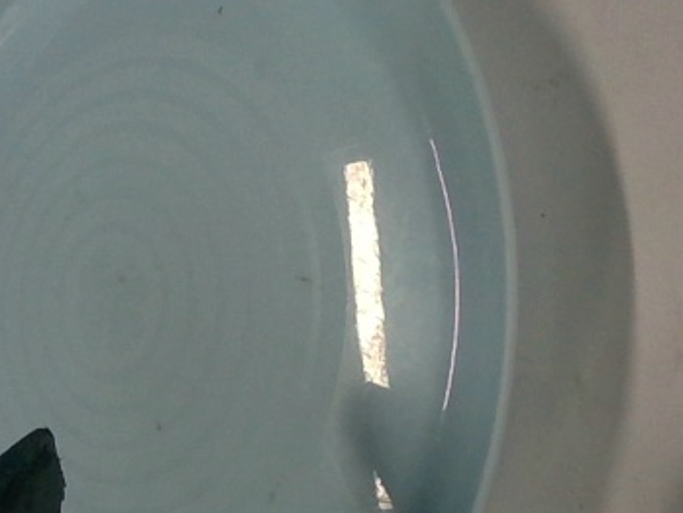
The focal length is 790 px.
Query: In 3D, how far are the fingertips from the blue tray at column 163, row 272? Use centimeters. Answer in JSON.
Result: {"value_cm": 7.2}
